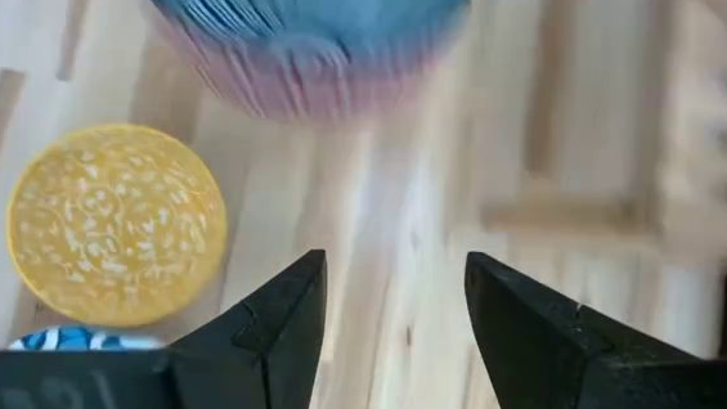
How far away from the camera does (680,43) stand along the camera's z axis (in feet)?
0.64

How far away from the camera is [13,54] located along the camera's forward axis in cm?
28.3

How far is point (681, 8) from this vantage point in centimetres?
19.6

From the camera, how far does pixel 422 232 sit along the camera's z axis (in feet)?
1.12

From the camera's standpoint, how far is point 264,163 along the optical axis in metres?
0.32

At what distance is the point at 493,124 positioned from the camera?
360 millimetres

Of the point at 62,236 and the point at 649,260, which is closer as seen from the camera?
the point at 62,236

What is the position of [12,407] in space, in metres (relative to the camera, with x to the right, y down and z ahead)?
(-0.030, 0.018, 0.036)

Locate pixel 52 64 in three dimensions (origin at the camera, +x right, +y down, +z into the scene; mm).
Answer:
(-219, -98, 288)

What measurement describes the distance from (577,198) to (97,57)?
0.40m

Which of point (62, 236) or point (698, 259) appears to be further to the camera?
point (698, 259)

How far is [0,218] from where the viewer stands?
27.9 centimetres

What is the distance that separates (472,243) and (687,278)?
0.730ft

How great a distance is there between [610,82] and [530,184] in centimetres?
13.0

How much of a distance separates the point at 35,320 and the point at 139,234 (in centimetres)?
9.2

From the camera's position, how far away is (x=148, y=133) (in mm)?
239

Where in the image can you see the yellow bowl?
(116, 221)

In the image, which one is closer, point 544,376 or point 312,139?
point 544,376
